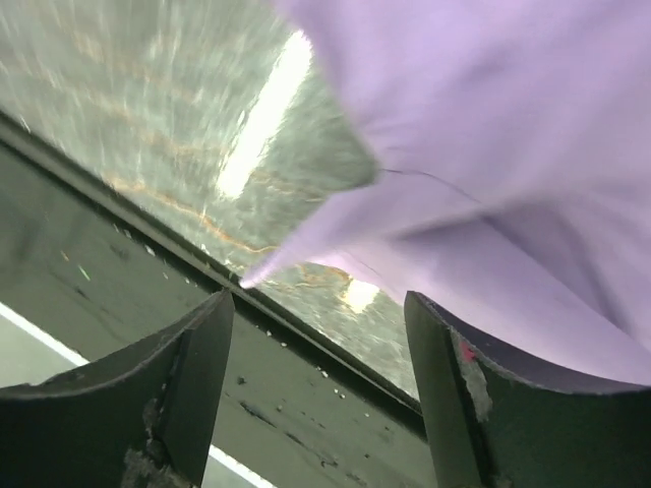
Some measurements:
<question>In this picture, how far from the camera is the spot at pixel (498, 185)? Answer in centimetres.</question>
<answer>19 centimetres</answer>
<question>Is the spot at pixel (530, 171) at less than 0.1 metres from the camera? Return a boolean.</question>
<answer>false</answer>
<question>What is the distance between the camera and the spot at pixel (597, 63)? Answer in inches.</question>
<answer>6 inches</answer>
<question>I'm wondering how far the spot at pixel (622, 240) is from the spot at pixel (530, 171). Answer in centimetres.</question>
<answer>6 centimetres</answer>
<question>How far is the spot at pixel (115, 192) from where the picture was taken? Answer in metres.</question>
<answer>0.24 metres</answer>
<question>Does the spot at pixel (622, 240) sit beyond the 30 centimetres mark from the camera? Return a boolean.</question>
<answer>false</answer>
